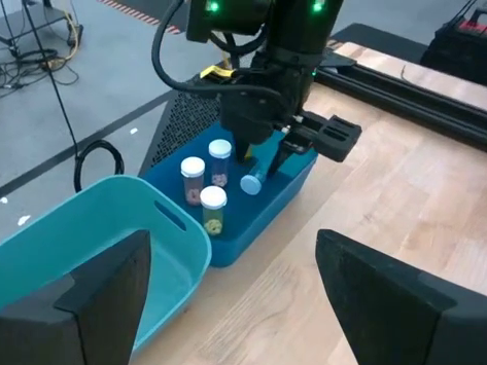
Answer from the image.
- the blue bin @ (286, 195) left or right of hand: Right.
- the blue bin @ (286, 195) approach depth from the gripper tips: 10.0 inches.
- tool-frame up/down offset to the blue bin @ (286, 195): Down: 3.2 inches.
